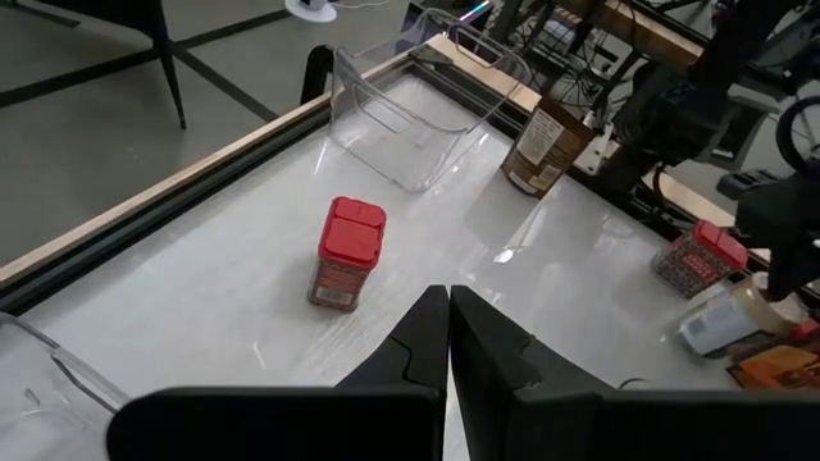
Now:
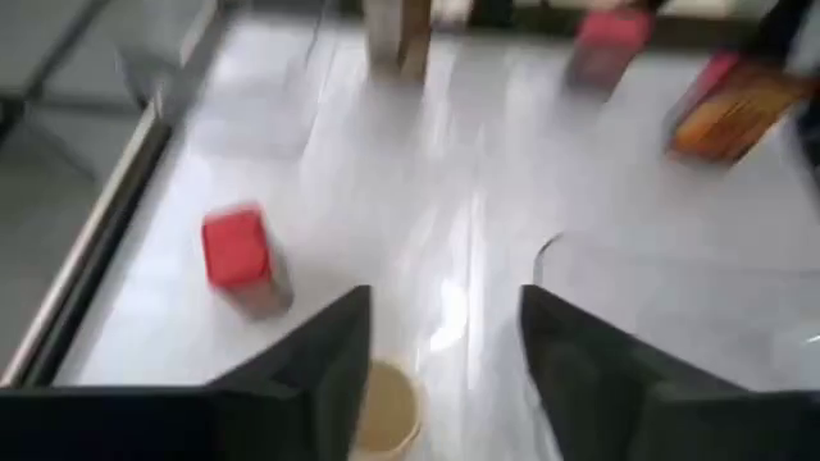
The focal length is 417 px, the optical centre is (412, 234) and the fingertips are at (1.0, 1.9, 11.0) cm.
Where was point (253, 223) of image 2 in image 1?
[377, 222]
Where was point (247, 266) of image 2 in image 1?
[358, 252]
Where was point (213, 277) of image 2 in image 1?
[324, 243]
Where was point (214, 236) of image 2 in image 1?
[341, 214]
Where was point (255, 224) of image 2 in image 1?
[379, 224]
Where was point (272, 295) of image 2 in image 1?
[352, 289]
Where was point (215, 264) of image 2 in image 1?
[331, 235]
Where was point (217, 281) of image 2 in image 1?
[325, 248]
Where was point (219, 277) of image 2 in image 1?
[329, 246]
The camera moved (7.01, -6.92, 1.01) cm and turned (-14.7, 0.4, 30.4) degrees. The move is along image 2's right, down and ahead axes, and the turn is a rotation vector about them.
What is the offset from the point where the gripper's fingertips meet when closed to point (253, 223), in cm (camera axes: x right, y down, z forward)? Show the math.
Match in image 1: (377, 222)
Lens distortion: small
Without the rotation = (377, 222) rotated by (14.7, -0.4, -30.4) degrees = (343, 138)
Parallax in x = 343 - 253 = 90 px
Pixels from centre = 343 - 412 = -69 px
Depth = (focal length · move right - pixels from centre · move ahead) / parallax = (417 · 7.01 - (-69) · 1.01) / 90 = (2923.17 - (-69.69)) / 90 = 2992.86 / 90 = 33.3 cm
Right of the camera = (x - centre x) · depth / focal length = (253 - 412) · 33.3 / 417 = -12.7 cm
Down from the camera = (y - centre y) · depth / focal length = (223 - 234) · 33.3 / 417 = -0.9 cm
From the fingertips = (right, down, depth) - fingertips = (-12.7, -0.9, 33.3) - (1.0, 1.9, 11.0) = (-13.7, -2.8, 22.3) cm
Would the fingertips close on that exact spot? no
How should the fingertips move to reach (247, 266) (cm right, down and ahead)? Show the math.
Match in image 1: (358, 252)
Lens distortion: small
Without the rotation = (358, 252) rotated by (14.7, -0.4, -30.4) degrees = (343, 175)
Parallax in x = 343 - 247 = 96 px
Pixels from centre = 343 - 412 = -69 px
Depth = (focal length · move right - pixels from centre · move ahead) / parallax = (417 · 7.01 - (-69) · 1.01) / 96 = (2923.17 - (-69.69)) / 96 = 2992.86 / 96 = 31.2 cm
Right of the camera = (x - centre x) · depth / focal length = (247 - 412) · 31.2 / 417 = -12.3 cm
Down from the camera = (y - centre y) · depth / focal length = (266 - 234) · 31.2 / 417 = 2.4 cm
From the fingertips = (right, down, depth) - fingertips = (-12.3, 2.4, 31.2) - (1.0, 1.9, 11.0) = (-13.3, 0.5, 20.2) cm
Would the fingertips close on that exact spot? no
